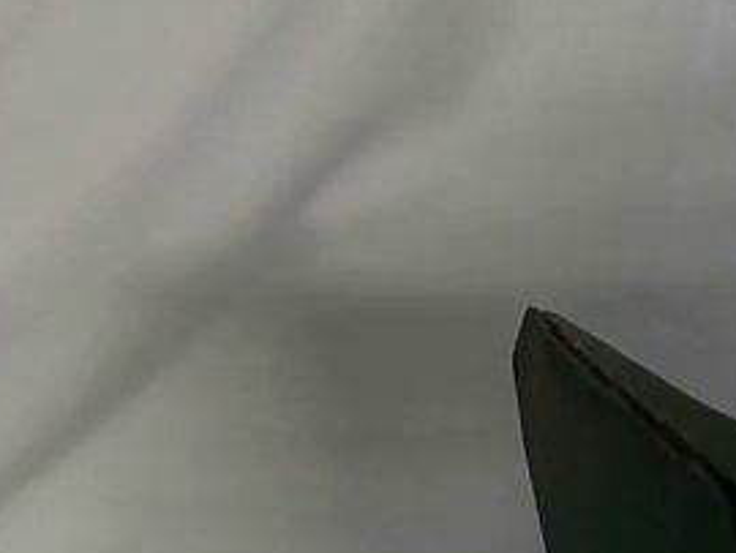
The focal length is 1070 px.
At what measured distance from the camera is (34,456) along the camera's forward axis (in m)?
0.248

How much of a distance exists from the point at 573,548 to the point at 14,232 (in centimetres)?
15.4

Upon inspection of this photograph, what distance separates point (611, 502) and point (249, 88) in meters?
0.128

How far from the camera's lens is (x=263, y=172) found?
0.220 metres

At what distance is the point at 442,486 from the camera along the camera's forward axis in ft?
0.755

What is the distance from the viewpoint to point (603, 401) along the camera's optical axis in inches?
4.62

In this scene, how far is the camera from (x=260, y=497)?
9.43 inches

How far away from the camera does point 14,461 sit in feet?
0.820

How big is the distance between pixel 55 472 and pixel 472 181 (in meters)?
0.120

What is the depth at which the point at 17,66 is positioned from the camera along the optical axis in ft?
0.736

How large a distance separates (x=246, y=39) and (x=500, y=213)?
0.062 m

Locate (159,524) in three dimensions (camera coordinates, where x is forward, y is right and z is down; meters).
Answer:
(0.247, -0.048, 0.057)

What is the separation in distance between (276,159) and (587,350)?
0.104 meters

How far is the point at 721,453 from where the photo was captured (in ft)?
0.320

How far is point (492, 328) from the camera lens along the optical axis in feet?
0.717

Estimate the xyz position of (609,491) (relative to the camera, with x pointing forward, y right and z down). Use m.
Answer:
(0.116, 0.025, 0.022)

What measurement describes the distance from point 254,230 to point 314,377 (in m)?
0.034

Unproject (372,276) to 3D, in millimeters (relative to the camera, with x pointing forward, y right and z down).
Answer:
(221, 0, 0)
